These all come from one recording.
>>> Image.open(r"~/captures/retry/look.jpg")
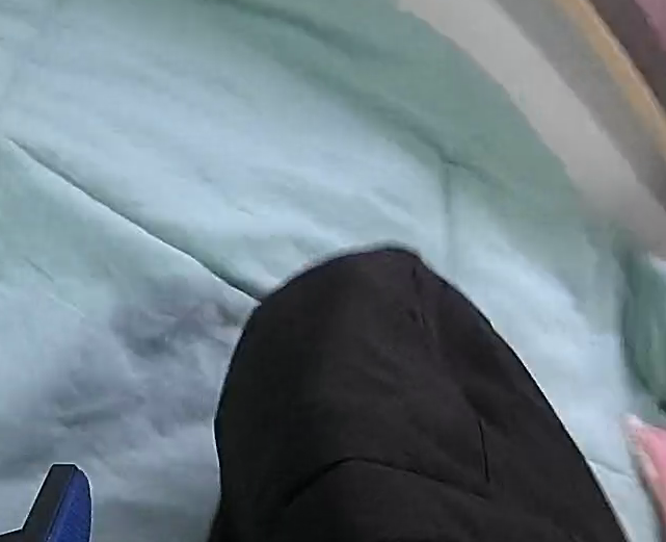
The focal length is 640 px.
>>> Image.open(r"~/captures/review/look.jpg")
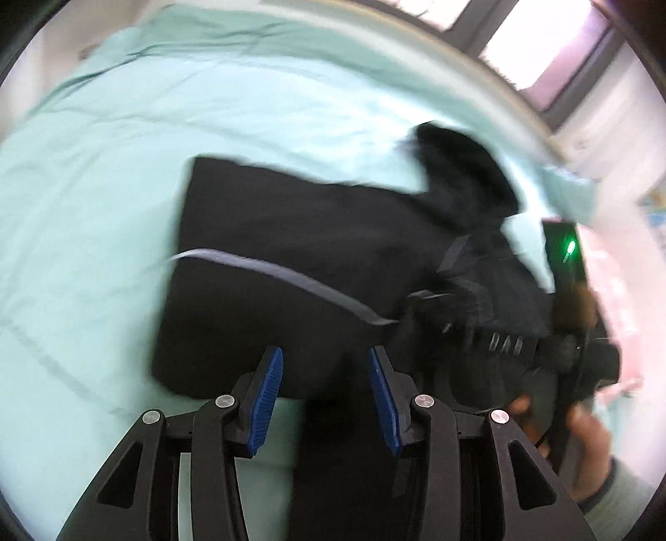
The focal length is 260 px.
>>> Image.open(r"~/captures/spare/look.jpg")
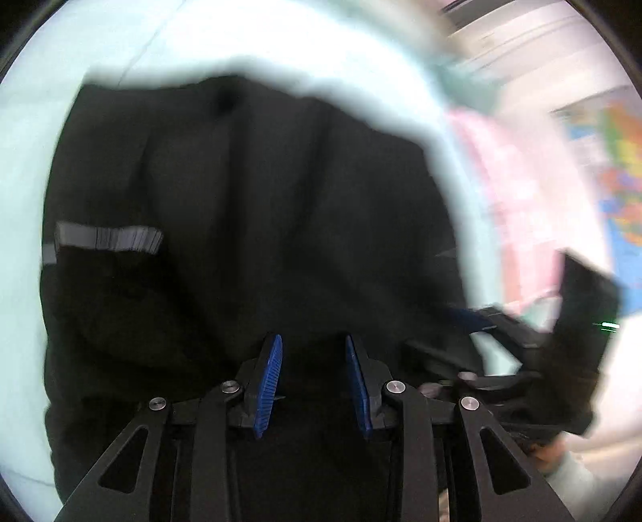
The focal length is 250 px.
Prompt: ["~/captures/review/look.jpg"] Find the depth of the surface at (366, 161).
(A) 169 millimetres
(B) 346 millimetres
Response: B

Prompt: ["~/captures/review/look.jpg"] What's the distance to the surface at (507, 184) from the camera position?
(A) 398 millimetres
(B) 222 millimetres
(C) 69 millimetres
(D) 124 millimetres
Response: A

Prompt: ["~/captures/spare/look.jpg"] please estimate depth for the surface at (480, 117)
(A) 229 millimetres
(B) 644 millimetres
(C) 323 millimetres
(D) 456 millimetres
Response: B

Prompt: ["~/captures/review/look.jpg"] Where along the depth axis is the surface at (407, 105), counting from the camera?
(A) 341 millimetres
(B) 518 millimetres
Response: B

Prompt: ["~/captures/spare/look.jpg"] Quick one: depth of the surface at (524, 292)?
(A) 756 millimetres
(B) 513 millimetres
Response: B

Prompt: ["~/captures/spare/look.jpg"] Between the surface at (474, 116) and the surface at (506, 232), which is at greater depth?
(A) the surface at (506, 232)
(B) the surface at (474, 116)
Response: B

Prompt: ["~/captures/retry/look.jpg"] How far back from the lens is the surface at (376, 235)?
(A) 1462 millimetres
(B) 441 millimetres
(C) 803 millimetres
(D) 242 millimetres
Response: B

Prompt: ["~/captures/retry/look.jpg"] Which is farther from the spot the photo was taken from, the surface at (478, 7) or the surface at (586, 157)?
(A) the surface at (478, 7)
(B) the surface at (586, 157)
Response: B

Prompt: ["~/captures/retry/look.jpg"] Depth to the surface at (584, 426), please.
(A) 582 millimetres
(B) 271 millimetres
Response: A

